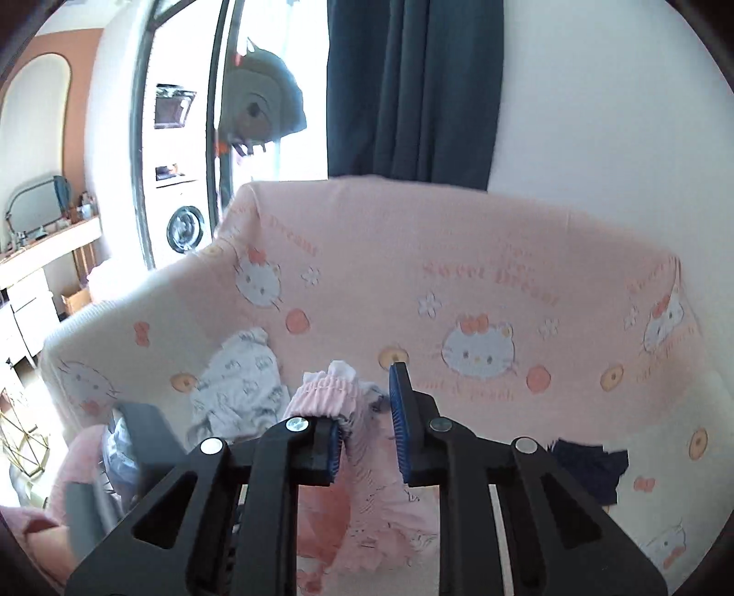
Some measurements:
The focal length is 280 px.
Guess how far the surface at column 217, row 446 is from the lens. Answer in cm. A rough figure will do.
7 centimetres

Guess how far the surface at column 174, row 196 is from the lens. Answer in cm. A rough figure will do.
179 centimetres

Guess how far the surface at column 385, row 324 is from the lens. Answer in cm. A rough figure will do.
67 centimetres

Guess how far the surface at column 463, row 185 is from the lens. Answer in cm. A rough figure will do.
64 centimetres

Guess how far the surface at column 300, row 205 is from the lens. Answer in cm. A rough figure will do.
71 centimetres

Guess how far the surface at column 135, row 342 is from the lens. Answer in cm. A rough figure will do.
45 centimetres

